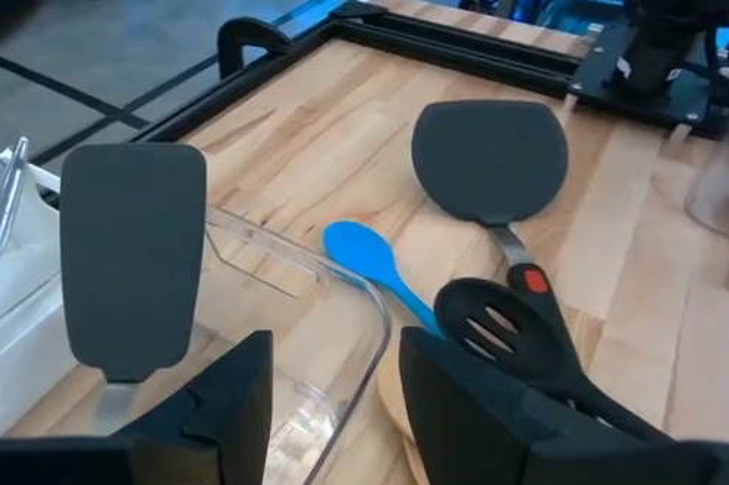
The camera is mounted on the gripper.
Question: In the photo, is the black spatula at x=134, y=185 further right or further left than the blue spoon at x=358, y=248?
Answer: Left

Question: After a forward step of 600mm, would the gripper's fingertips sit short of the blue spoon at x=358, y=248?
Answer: No

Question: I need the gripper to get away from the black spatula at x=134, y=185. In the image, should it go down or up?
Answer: Down

